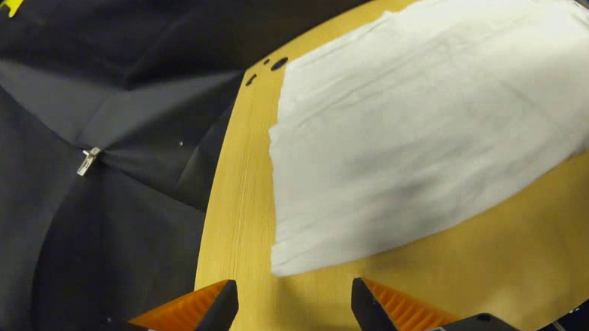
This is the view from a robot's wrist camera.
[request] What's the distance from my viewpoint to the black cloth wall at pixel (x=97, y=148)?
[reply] 20.2in
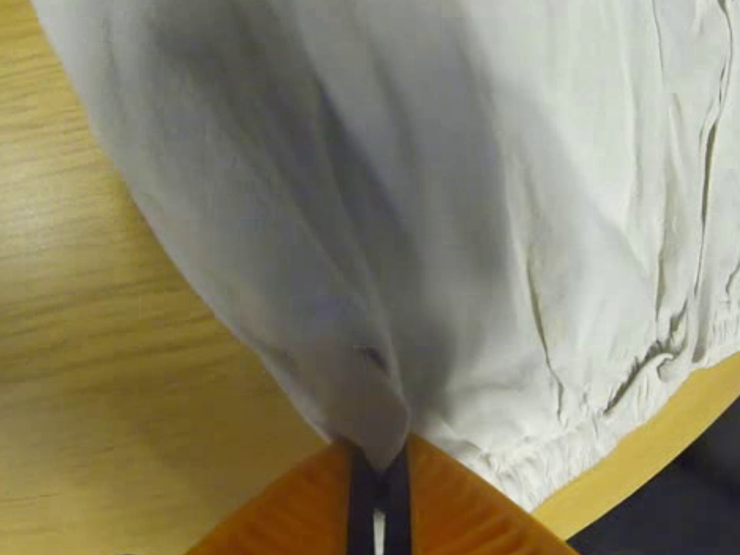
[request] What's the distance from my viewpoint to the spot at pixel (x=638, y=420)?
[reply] 8.2in
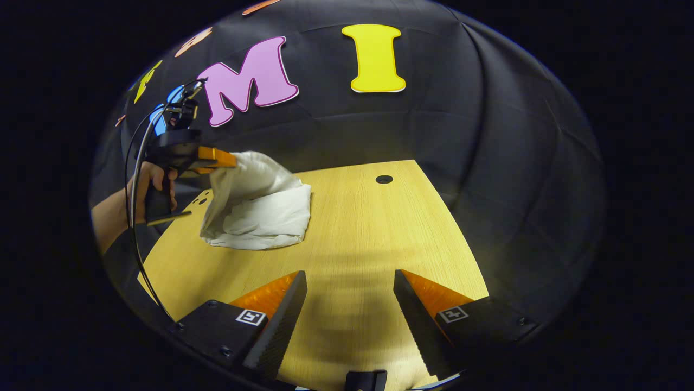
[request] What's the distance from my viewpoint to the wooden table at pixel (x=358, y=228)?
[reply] 15.3in
